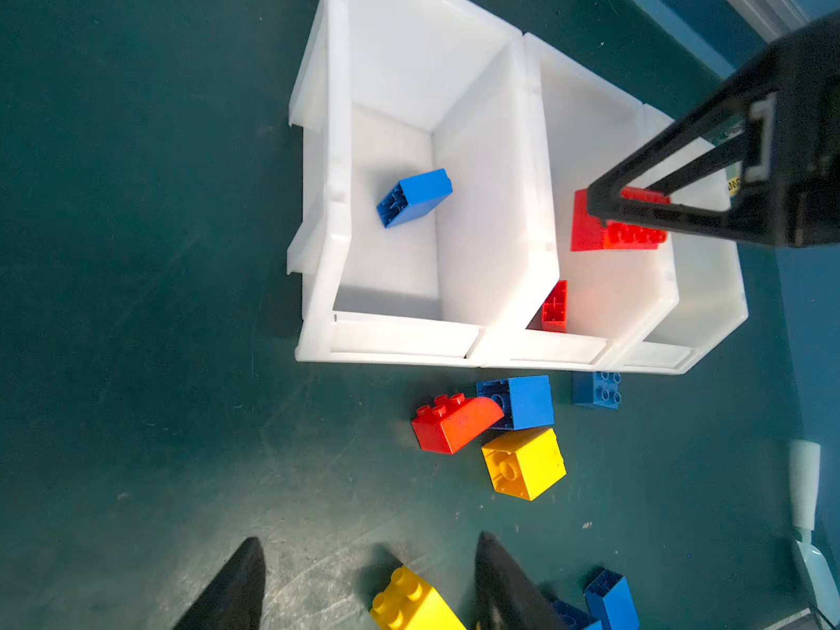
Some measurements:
For alignment with the gripper, which side of the frame should the blue brick located at 418,193 be shifted toward?

left

Is the sloped yellow lego located at 408,607 within the 8.5 centimeters mark from the gripper's fingertips when measured in a straight line? (Y/N)

N

Which vertical direction in the frame moves the gripper away from the blue brick located at 418,193?

down

